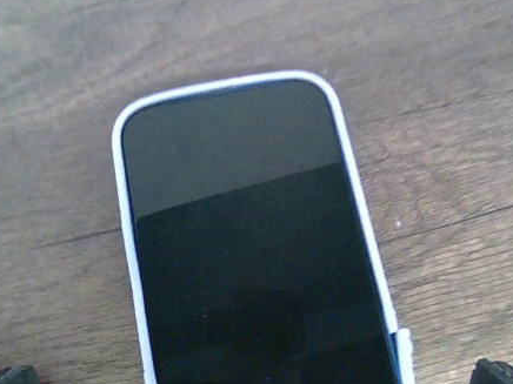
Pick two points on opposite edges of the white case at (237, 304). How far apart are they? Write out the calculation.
Actual span ≈ 7.6 cm
Edge pixels: (137, 321), (386, 281)
Span in pixels = √((386 − 137)² + (321 − 281)²) = 252 px
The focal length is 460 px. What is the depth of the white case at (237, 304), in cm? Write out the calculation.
Depth = focal length × actual span / span in pixels = 460 × 7.6 / 252 = 13.9 cm
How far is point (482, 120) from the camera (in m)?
0.161
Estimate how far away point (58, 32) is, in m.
0.174
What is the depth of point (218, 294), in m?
0.139
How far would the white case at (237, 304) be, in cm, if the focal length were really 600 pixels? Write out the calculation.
Depth = focal length × actual span / span in pixels = 600 × 7.6 / 252 = 18.1 cm
